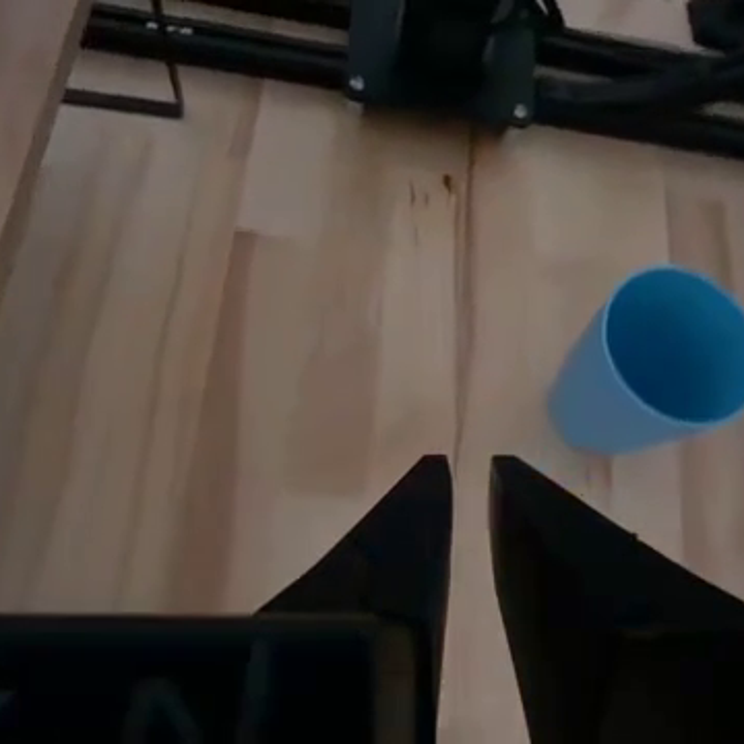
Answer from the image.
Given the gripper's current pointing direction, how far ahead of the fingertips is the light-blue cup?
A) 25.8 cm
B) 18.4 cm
A
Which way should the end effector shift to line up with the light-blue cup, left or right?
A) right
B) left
A
